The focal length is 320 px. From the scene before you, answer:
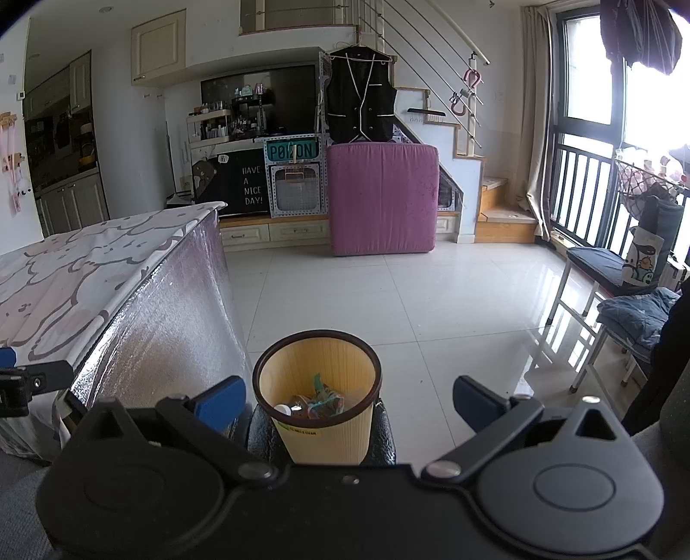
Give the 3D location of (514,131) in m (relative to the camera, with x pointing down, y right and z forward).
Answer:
(-1.415, 1.392, 2.224)

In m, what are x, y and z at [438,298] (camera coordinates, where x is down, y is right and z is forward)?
(0.008, 0.471, 1.705)

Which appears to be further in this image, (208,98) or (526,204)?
(526,204)

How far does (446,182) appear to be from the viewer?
212.8 centimetres

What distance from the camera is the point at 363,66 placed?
1646 millimetres

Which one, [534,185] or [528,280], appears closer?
[528,280]

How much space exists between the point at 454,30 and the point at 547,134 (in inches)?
43.70

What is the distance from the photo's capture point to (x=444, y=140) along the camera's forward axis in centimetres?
195.7

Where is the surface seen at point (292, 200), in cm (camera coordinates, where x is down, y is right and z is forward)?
(-67.1, -41.2, 214.7)

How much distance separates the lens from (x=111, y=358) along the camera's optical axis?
323mm

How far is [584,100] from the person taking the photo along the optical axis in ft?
5.335

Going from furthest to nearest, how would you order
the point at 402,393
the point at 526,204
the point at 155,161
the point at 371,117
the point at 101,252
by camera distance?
the point at 526,204 > the point at 155,161 > the point at 371,117 > the point at 402,393 > the point at 101,252

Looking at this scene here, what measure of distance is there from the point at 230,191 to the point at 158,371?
2.005 m

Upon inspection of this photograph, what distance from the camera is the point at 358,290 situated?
1.781 metres

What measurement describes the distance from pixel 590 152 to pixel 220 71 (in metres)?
2.853

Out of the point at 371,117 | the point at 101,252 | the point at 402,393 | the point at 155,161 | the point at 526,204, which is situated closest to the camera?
the point at 101,252

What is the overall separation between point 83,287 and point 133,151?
210.4cm

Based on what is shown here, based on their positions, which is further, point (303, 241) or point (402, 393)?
point (303, 241)

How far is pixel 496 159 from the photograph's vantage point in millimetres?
2374

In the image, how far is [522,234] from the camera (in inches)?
90.86

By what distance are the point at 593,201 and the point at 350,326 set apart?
1.978 m

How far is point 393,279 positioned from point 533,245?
1398mm

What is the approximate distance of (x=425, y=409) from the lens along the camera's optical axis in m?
1.087
